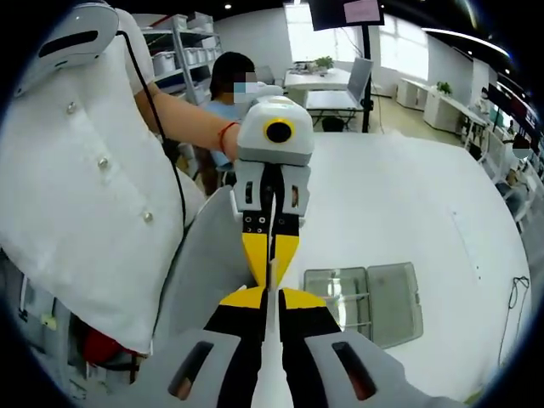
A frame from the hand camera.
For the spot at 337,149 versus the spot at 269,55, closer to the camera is the spot at 337,149.
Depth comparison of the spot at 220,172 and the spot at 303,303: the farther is the spot at 220,172.
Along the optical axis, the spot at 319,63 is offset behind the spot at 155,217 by 2038 mm.
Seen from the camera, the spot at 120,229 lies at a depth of 138 mm.
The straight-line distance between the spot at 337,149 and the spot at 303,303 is 646 mm.
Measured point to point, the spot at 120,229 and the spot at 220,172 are 1056 mm apart.
